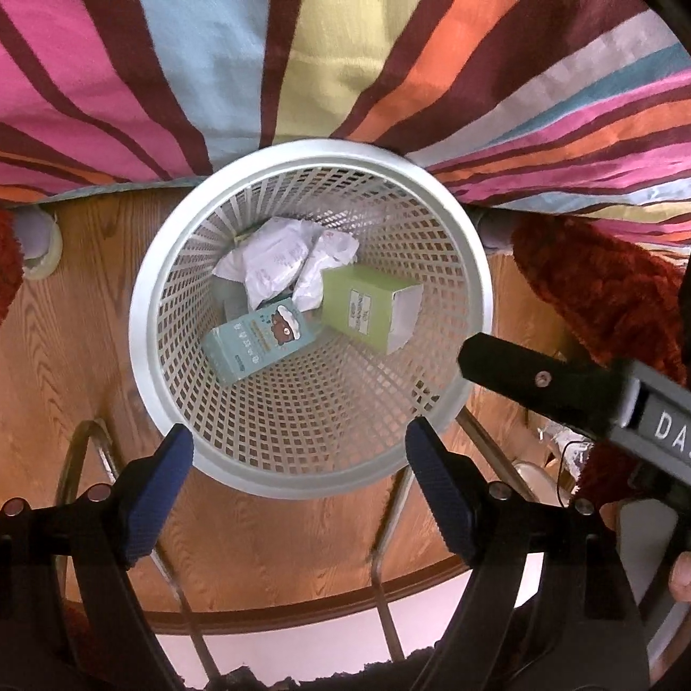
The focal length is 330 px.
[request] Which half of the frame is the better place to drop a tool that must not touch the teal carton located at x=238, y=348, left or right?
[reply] right
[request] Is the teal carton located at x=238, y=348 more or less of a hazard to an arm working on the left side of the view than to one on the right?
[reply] more
